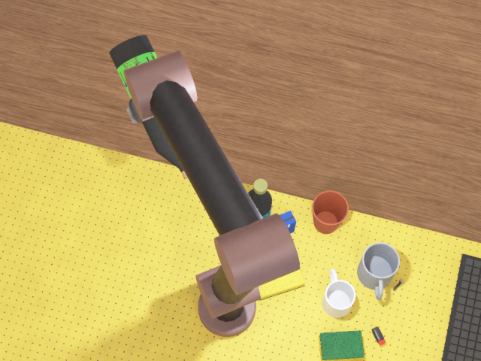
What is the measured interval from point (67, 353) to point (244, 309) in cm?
40.7

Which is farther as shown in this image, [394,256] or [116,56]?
[394,256]

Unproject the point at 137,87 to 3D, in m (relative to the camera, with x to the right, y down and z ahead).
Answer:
(-0.187, -0.168, 1.882)

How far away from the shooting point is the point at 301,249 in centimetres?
241.8

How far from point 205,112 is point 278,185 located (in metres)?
0.348

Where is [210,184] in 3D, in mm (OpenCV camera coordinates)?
(-49, 7, 1728)

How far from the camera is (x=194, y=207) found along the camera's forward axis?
2.449 metres

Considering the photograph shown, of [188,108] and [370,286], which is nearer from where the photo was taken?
[188,108]

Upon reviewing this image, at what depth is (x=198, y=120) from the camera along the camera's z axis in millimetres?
1827

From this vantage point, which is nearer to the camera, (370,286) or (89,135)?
(370,286)

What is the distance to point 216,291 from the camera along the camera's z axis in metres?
2.071

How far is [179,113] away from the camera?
183.5 cm

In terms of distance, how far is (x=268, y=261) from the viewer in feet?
5.326

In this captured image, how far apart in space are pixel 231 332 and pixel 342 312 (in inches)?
9.92

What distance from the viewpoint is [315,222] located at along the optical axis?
239.3 centimetres

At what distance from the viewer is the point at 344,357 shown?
229.4cm

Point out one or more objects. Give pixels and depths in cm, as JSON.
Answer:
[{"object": "plug", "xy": [378, 335], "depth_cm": 233.0}, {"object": "cup", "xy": [329, 211], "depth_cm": 244.8}]

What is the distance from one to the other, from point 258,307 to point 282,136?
3.683 feet
